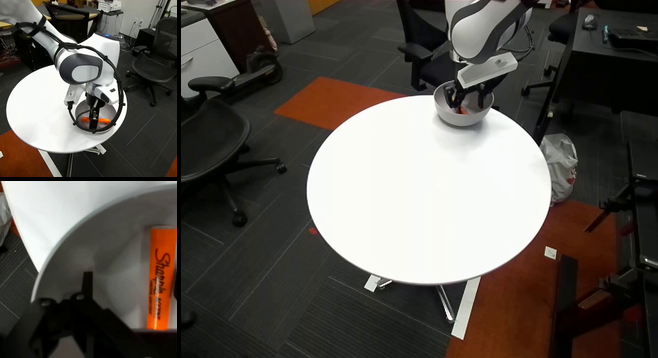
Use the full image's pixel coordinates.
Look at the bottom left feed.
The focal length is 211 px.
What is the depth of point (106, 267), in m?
0.167
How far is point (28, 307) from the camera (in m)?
0.110
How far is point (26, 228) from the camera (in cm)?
18.1
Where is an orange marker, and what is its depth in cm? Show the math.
Location: (162, 270)
Edge pixels: (149, 278), (173, 279)
Size in the image = √((173 − 149)² + (279 − 278)²) = 24 px
Real size ≈ 1.8 cm
Distance from the camera = focal length × real size ÷ size in the image = 211 × 1.8 ÷ 24 = 15.8 cm
